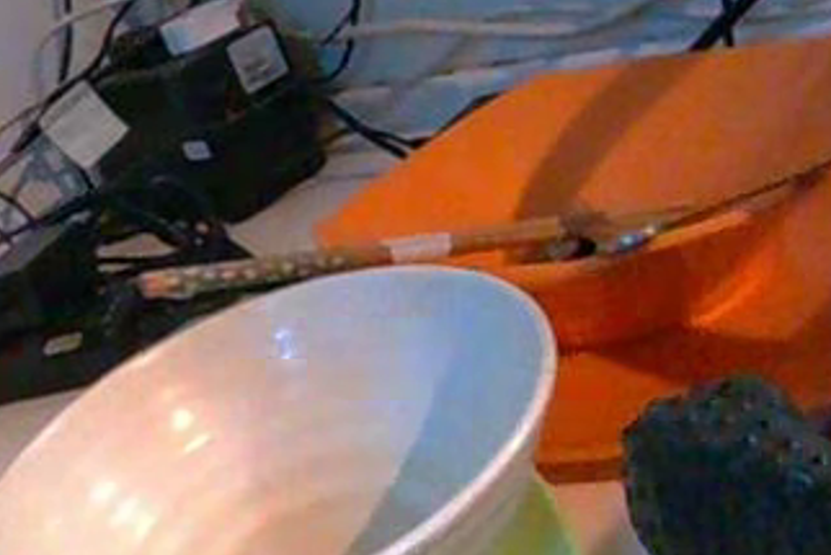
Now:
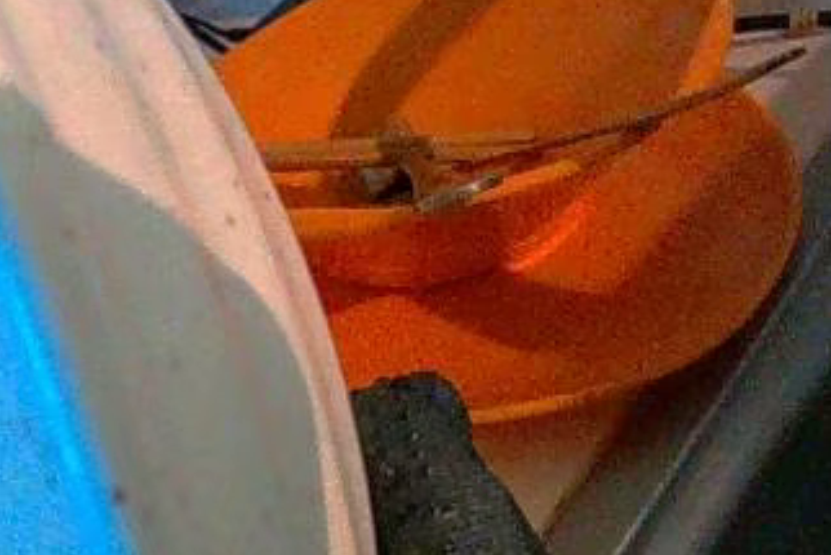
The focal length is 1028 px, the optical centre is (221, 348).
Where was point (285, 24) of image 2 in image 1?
[463, 129]
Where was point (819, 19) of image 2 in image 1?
out of view
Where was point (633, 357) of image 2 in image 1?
[817, 387]
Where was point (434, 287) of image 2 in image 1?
[618, 343]
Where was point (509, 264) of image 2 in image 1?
[692, 320]
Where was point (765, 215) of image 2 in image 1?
out of view
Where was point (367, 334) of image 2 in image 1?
[558, 386]
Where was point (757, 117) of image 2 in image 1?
out of view
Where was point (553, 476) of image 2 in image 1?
hidden
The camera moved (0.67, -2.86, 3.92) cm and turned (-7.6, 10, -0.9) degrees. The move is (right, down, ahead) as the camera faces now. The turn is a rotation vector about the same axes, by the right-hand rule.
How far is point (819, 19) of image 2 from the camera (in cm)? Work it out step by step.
In image 1: out of view, so can't triangulate
Estimated depth ≈ 39.2 cm
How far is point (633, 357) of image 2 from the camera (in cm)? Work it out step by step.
In image 1: (817, 387)
Lens distortion: small
Without the rotation = (817, 387) rotated by (7.6, -10, 0.9) degrees = (599, 260)
Shift in y = 260 − 357 = -97 px
Pixels from centre = 260 − 348 = -88 px
Depth = (focal length × move down − pixels from centre × move ahead) / shift = (1028 × (-2.86) − (-88) × 3.92) / (-97) = (-2940.08 − (-344.96)) / (-97) = -2595.12 / (-97) = 26.8 cm
